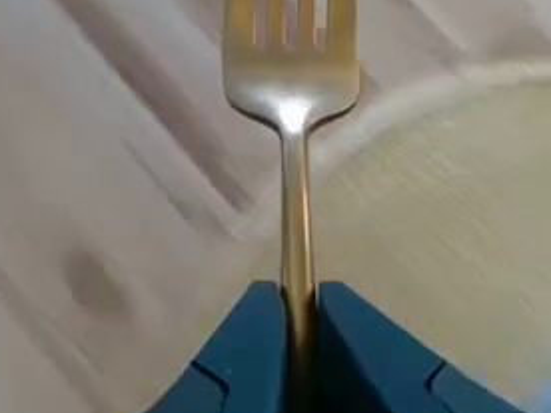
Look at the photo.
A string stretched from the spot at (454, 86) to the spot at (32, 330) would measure 21cm.
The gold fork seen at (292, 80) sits 12cm from the camera.
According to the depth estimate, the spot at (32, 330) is 25cm from the camera.
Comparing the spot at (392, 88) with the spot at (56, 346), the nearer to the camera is the spot at (56, 346).
